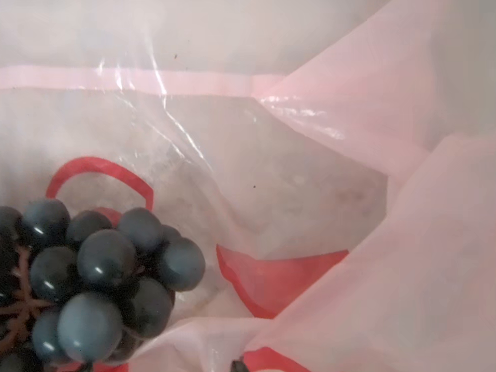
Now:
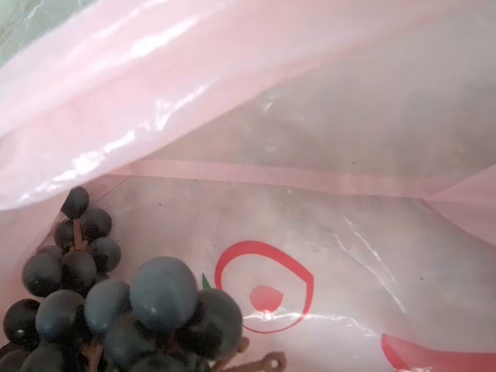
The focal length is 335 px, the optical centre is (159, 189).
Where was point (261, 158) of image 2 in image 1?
[100, 62]
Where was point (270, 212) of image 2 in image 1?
[108, 122]
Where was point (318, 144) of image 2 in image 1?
[159, 47]
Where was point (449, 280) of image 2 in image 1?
[279, 188]
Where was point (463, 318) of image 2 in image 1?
[291, 226]
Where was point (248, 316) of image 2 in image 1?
hidden
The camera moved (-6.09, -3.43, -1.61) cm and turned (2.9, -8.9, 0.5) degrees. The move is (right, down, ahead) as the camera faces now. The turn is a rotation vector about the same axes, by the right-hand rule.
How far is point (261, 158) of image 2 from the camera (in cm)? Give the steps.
Match in image 1: (100, 62)
Lens distortion: small, but non-square pixels can throw off triangulation
Depth by eye ≈ 18.8 cm
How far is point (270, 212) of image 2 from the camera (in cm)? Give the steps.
Match in image 1: (108, 122)
Lens distortion: small
Corrected for the turn = (108, 122) rotated by (-2.9, 8.9, -0.5) degrees = (160, 140)
Disparity in x = 160 - 270 = -110 px
Pixels from centre = 160 - 159 = 1 px
Depth = (focal length * move right - pixels from centre * move ahead) / disparity = (335 * (-6.09) - 1 * (-1.61)) / (-110) = (-2040.15 - (-1.61)) / (-110) = -2038.54 / (-110) = 18.5 cm
